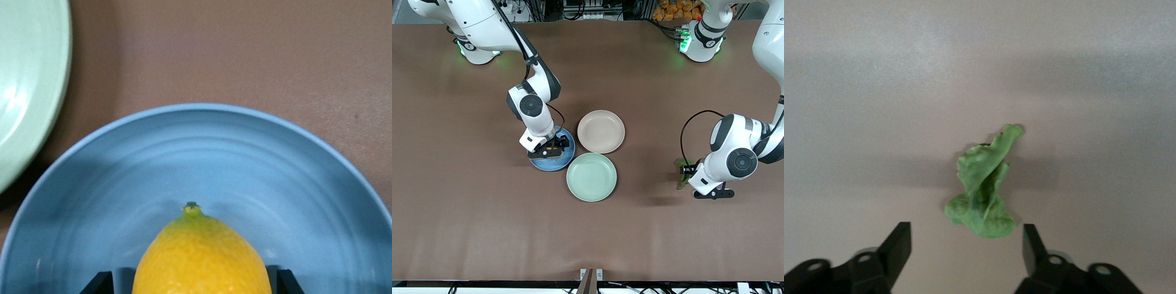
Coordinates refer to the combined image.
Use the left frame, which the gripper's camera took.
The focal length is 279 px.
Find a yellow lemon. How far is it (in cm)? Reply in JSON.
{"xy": [202, 280], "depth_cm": 9.5}
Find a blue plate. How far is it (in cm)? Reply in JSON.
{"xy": [306, 186], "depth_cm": 13.6}
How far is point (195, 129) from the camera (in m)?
0.133
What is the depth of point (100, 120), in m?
0.150
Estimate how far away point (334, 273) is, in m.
0.140
